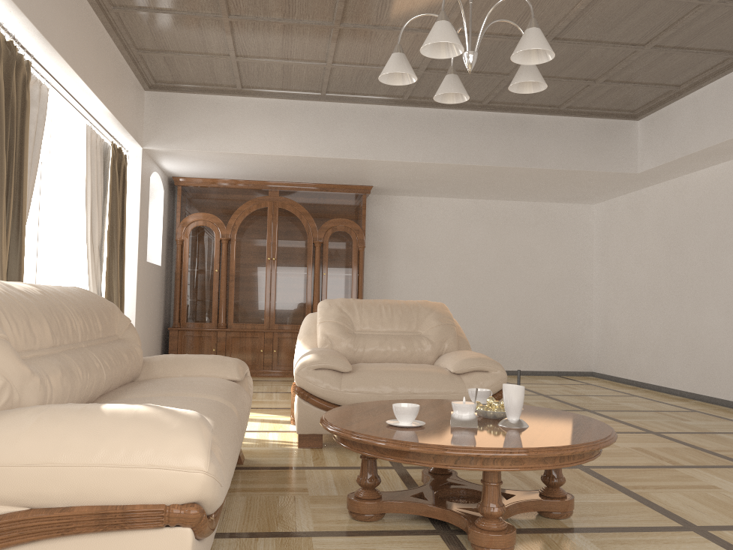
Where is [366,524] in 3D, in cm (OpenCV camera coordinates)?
(0, 96, 256)

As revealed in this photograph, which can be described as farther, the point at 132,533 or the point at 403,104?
the point at 403,104

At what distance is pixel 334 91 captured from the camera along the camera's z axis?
640 centimetres

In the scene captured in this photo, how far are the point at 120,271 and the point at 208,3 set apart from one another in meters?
2.57

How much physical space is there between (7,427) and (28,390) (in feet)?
0.89

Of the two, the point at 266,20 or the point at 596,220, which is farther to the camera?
the point at 596,220

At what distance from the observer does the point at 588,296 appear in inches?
351

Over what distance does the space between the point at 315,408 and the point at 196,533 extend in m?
2.30

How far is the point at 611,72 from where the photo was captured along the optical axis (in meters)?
5.67

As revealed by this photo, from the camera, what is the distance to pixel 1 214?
330 centimetres

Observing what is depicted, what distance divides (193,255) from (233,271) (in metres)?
0.50

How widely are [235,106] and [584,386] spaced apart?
492 centimetres

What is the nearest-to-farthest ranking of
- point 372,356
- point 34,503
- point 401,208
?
1. point 34,503
2. point 372,356
3. point 401,208

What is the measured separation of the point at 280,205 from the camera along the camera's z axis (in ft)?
25.9

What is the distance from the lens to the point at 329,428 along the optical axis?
8.12ft

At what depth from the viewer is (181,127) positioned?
6376mm

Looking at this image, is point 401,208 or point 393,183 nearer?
point 393,183

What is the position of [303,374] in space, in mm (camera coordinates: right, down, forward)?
(-369, 580, 3893)

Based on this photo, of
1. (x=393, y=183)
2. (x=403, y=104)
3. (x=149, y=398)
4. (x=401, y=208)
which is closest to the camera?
(x=149, y=398)

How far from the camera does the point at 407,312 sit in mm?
4672

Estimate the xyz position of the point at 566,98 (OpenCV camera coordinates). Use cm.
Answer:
(194, -170, 645)

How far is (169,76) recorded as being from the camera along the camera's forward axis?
606cm

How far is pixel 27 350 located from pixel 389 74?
1.80 m
